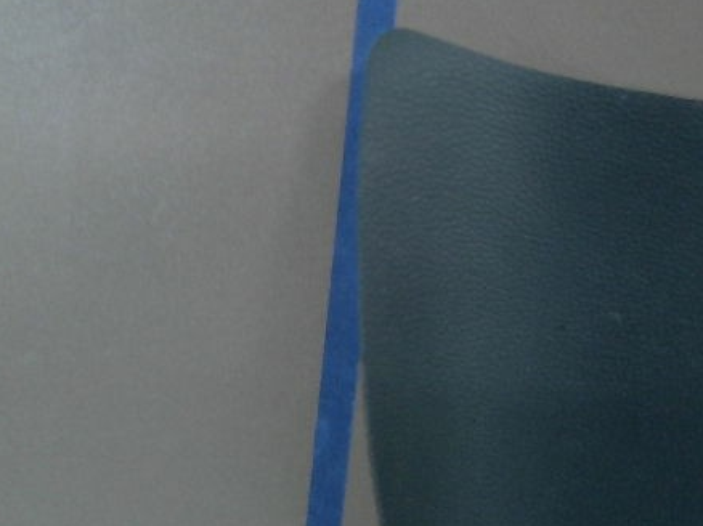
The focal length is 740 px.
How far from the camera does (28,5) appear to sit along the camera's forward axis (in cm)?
19.9

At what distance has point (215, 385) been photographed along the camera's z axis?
0.205 metres

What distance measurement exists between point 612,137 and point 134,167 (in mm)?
125

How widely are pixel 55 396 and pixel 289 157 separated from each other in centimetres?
9.6

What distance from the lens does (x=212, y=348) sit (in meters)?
0.204

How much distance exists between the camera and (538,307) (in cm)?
19.1

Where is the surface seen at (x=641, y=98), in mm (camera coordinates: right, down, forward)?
(72, -41, 187)

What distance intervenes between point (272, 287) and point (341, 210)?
0.092 ft

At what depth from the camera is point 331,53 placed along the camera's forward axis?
0.192 m

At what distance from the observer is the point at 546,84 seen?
19.0cm

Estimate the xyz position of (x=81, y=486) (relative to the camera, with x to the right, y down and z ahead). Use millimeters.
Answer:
(-78, 65, 212)

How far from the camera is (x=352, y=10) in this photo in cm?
19.1

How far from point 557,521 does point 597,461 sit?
0.019 meters

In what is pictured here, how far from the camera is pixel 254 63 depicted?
0.194 meters

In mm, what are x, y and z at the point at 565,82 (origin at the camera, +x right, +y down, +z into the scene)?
(54, -46, 190)

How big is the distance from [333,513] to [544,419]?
0.065m

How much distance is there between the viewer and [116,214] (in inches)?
7.97

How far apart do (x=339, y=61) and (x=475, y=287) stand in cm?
6.8
